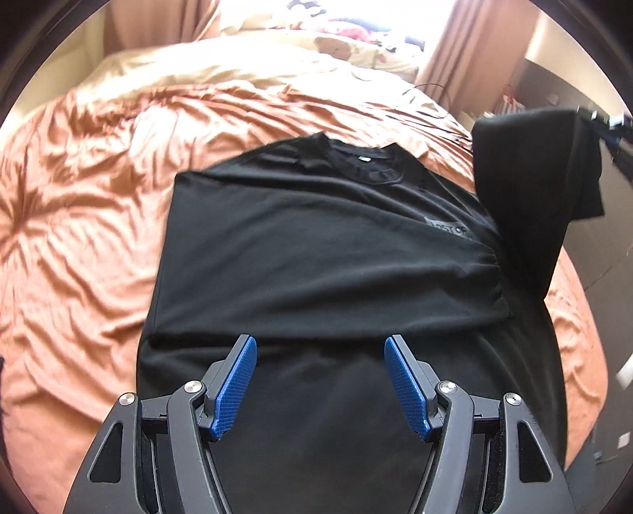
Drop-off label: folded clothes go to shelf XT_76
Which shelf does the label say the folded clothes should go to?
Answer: The folded clothes should go to shelf XT_76.
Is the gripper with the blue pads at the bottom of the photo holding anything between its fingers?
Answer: No, its fingers are open and empty
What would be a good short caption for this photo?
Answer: Black top spread on a bed
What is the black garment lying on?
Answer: The black garment is lying on a bed with a wrinkled peach-orange cover.
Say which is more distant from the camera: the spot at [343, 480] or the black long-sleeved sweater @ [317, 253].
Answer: black long-sleeved sweater @ [317, 253]
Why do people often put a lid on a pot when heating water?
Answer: A lid traps heat and steam, so the water boils sooner and less energy is wasted.
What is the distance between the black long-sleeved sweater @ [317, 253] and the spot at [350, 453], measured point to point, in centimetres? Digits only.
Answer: 20.1
